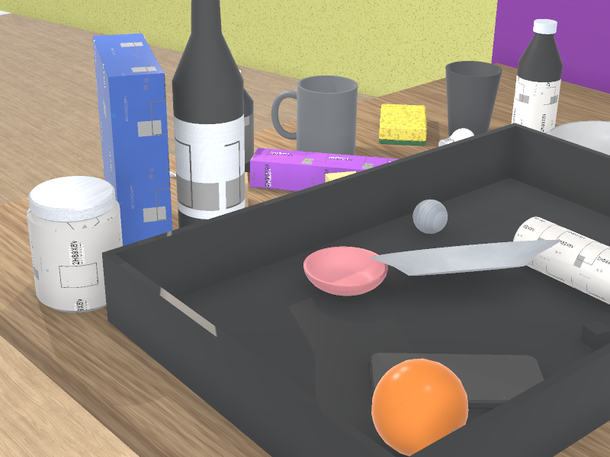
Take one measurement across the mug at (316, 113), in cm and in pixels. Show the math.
Physical size: about 12.0 cm
Endpoints: (270, 112), (356, 115)
Apparent size = sqrt((356 - 270)^2 + (115 - 112)^2) = 86 px
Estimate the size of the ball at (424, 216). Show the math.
Physical size: about 3.9 cm
Endpoints: (412, 216), (447, 216)
Apparent size = 447 - 412 = 35 px
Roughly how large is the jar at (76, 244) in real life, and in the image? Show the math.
Physical size: about 13.5 cm
Endpoints: (69, 177), (84, 311)
Apparent size = sqrt((84 - 69)^2 + (311 - 177)^2) = 135 px
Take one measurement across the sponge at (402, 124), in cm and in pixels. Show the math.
Physical size: about 6.6 cm
Endpoints: (379, 123), (426, 125)
Apparent size = sqrt((426 - 379)^2 + (125 - 123)^2) = 47 px
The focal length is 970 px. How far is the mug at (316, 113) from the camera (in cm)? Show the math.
Distance from the camera = focal length * physical size / apparent size = 970 * 12.0 / 86 = 135.3 cm
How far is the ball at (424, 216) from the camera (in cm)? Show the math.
Distance from the camera = focal length * physical size / apparent size = 970 * 3.9 / 35 = 108.1 cm
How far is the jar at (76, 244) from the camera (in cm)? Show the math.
Distance from the camera = focal length * physical size / apparent size = 970 * 13.5 / 135 = 97.0 cm
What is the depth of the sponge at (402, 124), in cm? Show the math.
Distance from the camera = focal length * physical size / apparent size = 970 * 6.6 / 47 = 136.2 cm
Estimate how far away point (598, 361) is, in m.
0.765
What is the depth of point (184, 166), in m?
1.051
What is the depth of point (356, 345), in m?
0.910
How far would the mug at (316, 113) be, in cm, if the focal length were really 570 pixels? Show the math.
Distance from the camera = focal length * physical size / apparent size = 570 * 12.0 / 86 = 79.5 cm
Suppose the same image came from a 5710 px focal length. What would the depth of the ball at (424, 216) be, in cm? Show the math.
Distance from the camera = focal length * physical size / apparent size = 5710 * 3.9 / 35 = 636.3 cm
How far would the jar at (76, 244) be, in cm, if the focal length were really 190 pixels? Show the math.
Distance from the camera = focal length * physical size / apparent size = 190 * 13.5 / 135 = 19.0 cm
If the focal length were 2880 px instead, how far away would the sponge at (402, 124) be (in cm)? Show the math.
Distance from the camera = focal length * physical size / apparent size = 2880 * 6.6 / 47 = 404.4 cm
